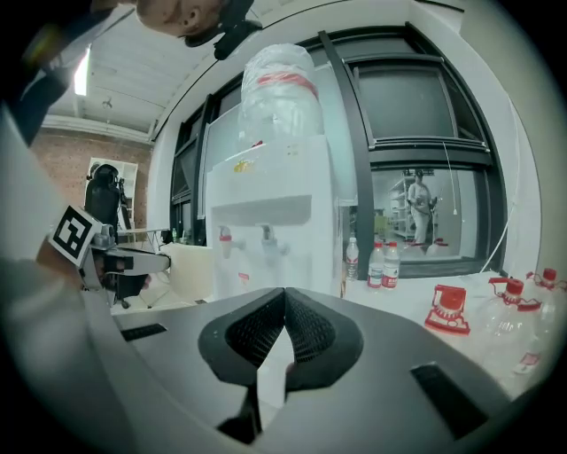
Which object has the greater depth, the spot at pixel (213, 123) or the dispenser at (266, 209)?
The spot at pixel (213, 123) lies farther out.
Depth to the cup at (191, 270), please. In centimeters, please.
Its depth is about 20.7 centimeters.
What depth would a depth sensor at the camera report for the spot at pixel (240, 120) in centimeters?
Looks like 30.7 centimeters.
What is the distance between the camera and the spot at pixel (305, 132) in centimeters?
The depth is 27.5 centimeters.
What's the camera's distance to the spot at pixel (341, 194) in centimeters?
Estimated at 73.3 centimeters.
